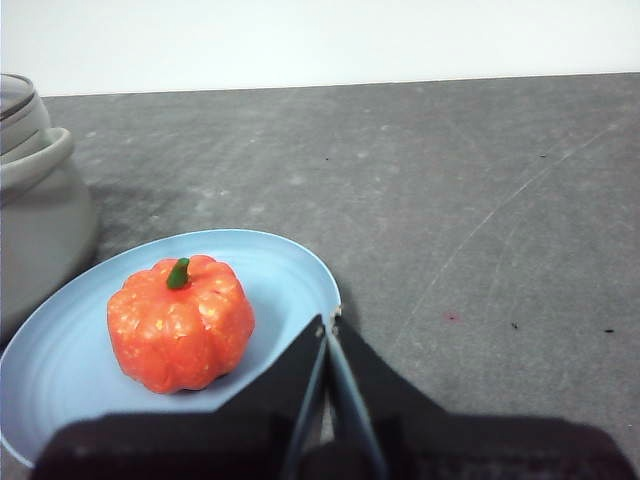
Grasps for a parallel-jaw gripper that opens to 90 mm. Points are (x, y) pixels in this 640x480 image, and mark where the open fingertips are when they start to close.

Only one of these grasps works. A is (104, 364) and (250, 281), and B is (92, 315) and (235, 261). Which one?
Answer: A

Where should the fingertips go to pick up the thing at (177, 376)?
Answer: [[96, 349], [254, 286]]

